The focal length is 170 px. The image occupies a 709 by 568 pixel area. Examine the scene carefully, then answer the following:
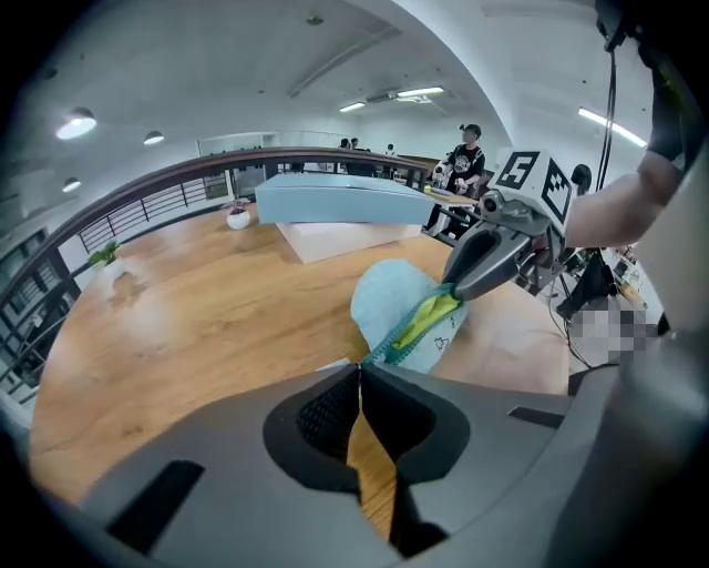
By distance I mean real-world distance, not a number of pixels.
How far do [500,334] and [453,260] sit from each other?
0.128 meters

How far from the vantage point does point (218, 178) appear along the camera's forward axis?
13.381 ft

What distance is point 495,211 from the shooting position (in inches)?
6.16

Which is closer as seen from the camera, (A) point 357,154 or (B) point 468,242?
(B) point 468,242

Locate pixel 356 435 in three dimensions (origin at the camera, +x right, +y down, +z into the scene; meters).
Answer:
(0.000, 0.122, 0.106)

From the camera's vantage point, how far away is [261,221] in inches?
9.50

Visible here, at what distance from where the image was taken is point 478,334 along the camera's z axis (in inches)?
7.30

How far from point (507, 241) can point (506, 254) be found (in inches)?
0.76

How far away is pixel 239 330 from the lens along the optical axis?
16.4 cm

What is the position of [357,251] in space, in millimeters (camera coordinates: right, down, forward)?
(3, -62, 326)

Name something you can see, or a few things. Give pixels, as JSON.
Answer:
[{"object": "zipper", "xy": [389, 346]}]

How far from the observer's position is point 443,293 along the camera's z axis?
171 millimetres

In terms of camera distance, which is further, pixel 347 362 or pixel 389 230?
pixel 389 230

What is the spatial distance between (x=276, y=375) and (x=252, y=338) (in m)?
0.052

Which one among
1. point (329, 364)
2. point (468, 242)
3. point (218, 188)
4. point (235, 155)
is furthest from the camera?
point (218, 188)

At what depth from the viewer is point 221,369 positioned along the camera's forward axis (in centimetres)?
12.6

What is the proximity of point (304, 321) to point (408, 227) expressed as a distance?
316mm

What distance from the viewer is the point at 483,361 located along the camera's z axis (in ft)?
0.511
